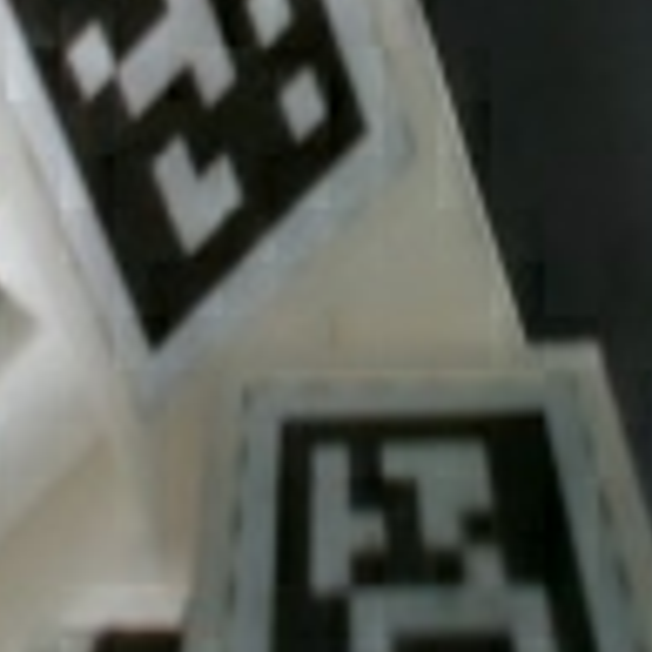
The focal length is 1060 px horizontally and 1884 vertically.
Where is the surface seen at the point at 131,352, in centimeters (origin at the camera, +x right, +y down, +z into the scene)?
(-1.7, 0.1, 9.2)

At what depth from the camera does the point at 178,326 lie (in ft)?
0.31

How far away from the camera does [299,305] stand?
0.10 metres

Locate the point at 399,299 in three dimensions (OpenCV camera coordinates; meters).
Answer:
(0.007, -0.001, 0.098)

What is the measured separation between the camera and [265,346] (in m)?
0.10

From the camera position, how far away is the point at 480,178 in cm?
19.2

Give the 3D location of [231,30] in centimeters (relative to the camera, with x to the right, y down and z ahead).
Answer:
(-0.8, -1.5, 9.2)

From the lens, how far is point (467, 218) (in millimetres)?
97

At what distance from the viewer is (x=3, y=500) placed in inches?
3.91

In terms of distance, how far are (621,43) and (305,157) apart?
0.11 m

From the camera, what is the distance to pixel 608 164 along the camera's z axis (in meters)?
0.19

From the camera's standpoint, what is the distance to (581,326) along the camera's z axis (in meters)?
0.20

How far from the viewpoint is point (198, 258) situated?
0.311 feet
